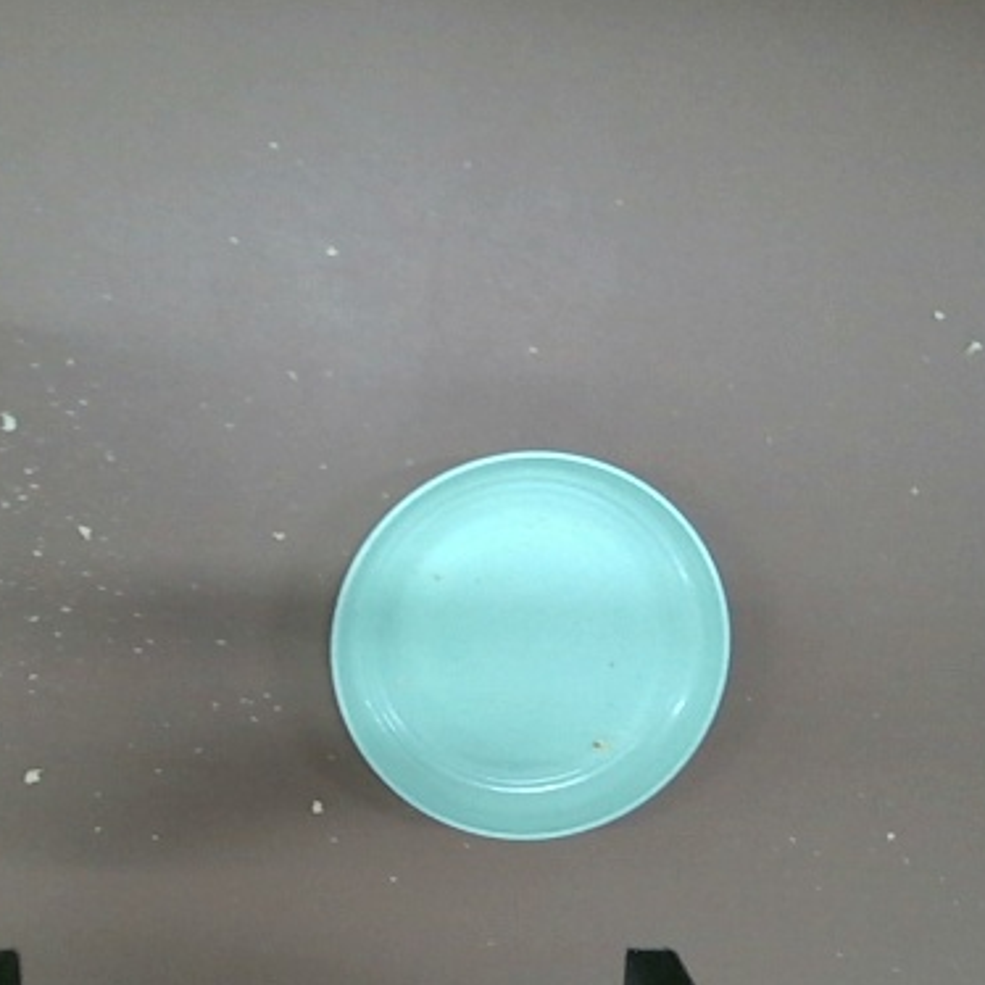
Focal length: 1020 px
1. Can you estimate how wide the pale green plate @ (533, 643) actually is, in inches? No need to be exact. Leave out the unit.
8
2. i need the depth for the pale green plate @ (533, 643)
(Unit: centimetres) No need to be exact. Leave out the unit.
53
